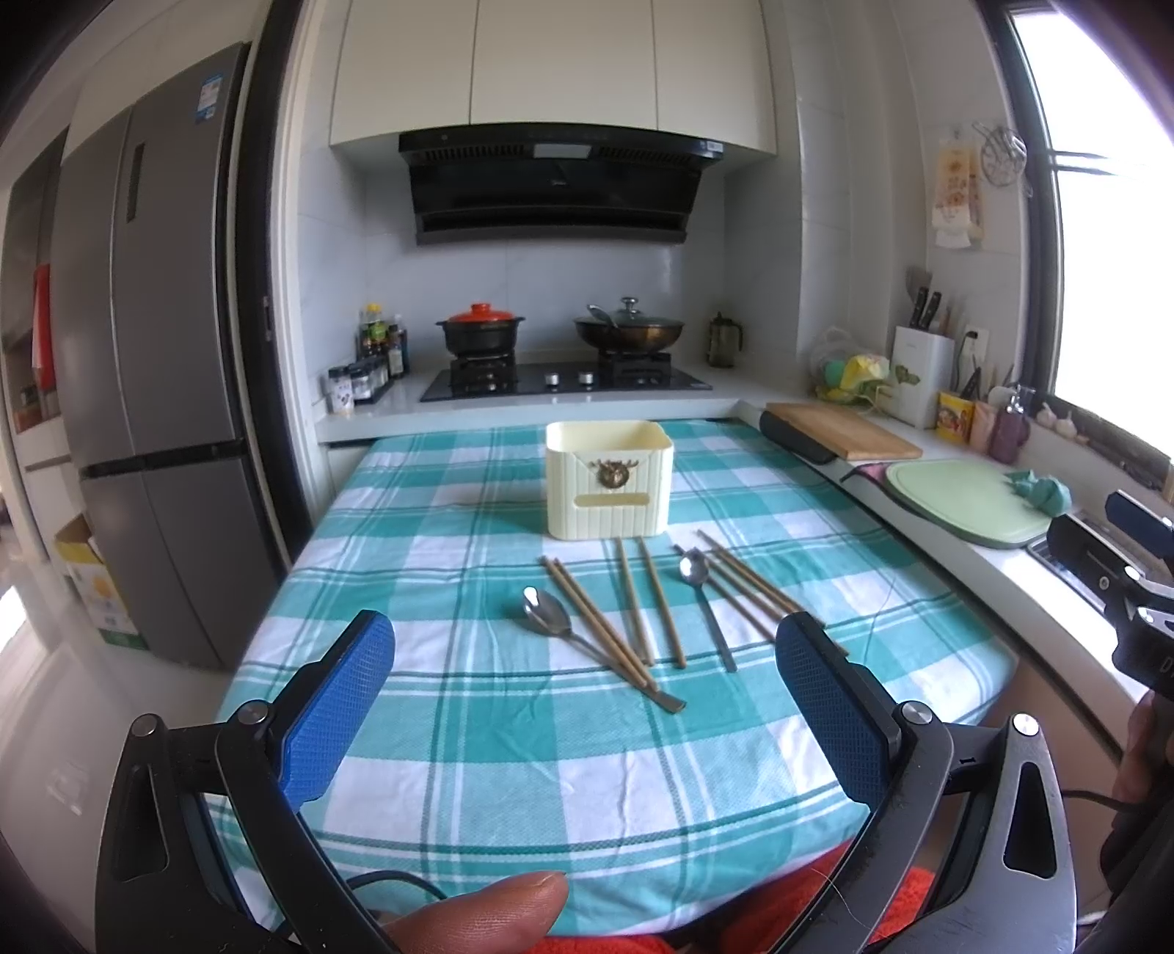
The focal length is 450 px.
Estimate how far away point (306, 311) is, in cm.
84.6
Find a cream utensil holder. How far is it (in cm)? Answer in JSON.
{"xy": [609, 472], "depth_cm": 55.6}
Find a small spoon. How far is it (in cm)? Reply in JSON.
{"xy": [544, 607], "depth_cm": 44.6}
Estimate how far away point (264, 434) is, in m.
0.835
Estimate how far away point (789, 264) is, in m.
1.088
